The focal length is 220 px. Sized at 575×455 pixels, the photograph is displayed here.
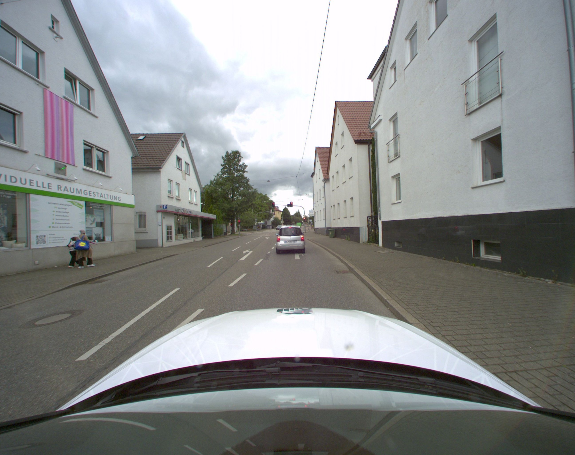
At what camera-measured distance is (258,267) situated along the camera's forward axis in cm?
812

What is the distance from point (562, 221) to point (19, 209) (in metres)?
18.7

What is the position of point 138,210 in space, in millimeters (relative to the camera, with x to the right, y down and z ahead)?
(-12839, -1262, 18052)

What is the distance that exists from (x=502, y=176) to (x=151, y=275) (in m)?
11.1

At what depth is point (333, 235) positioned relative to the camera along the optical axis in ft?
73.6

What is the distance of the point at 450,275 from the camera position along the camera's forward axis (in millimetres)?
5614

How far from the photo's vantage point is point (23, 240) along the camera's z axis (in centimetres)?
860

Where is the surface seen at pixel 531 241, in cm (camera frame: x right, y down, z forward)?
(553, 35, 495)

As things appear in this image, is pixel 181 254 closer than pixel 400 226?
No

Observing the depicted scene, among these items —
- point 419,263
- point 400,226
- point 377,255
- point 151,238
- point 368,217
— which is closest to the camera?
point 419,263

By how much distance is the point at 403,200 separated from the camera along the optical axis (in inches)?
393

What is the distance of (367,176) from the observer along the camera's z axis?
15.5 metres

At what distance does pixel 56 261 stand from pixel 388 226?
618 inches

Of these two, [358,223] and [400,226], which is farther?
[358,223]

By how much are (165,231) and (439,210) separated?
19.6 m

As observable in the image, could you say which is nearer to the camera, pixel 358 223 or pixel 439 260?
pixel 439 260

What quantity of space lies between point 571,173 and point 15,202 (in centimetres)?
1850

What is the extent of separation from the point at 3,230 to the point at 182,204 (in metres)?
14.0

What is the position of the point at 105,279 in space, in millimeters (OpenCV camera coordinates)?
(-6360, 1804, 7362)

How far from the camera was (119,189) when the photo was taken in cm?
1264

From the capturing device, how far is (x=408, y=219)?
381 inches

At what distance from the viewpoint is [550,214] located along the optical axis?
459cm

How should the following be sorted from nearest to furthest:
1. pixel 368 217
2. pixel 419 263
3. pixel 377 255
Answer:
pixel 419 263 → pixel 377 255 → pixel 368 217
